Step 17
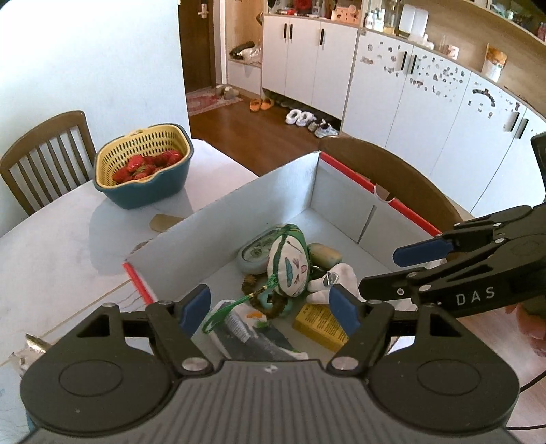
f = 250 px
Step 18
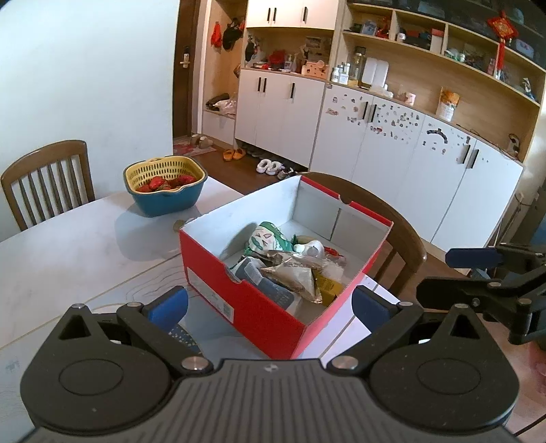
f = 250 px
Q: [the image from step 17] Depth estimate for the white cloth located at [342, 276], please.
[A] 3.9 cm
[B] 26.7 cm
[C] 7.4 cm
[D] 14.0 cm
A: B
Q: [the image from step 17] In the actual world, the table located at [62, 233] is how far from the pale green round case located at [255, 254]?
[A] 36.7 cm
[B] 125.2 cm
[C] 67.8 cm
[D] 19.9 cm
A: A
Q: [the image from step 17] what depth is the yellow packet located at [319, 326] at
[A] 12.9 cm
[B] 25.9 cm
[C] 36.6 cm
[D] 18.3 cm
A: B
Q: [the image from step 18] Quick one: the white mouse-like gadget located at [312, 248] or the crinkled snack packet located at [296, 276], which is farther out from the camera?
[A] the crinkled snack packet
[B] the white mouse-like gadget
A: B
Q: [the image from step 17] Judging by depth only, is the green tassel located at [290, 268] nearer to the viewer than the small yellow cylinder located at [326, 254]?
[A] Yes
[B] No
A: A
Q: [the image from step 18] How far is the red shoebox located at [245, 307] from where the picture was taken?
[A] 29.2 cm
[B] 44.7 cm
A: A
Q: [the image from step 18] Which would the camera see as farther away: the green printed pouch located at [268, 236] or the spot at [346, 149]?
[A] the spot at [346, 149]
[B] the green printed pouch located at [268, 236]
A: A
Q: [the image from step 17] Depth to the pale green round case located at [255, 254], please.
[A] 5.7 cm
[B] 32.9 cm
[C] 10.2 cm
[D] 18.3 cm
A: B
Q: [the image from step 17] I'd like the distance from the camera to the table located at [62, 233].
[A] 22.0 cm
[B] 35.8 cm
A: B
